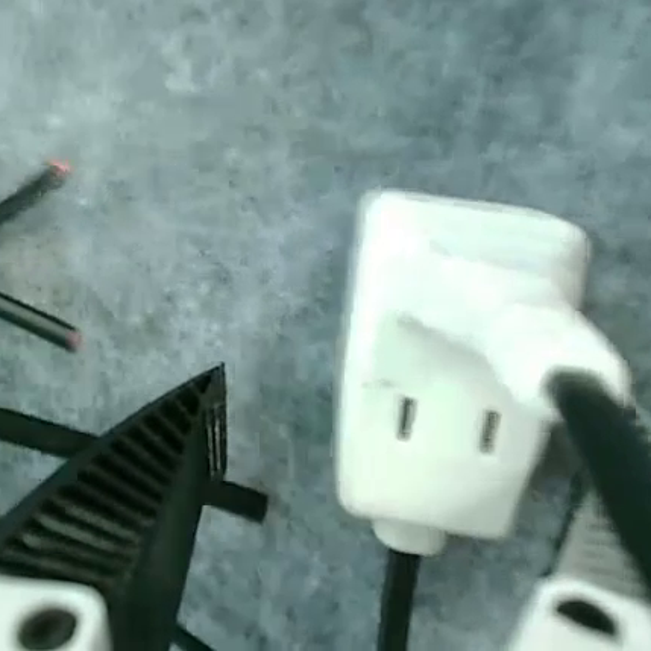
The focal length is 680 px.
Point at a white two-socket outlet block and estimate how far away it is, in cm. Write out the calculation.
Position in the image: (436, 446)
Endpoints: (423, 553), (479, 202)
Size in pixels = sqrt((479 - 423)**2 + (553 - 202)**2) = 355 px
Physical size ~ 5.7 cm
Depth = focal length * physical size / size in pixels = 680 * 5.7 / 355 = 10.9 cm
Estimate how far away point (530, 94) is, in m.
0.106
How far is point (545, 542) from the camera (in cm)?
11.9
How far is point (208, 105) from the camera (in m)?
0.115
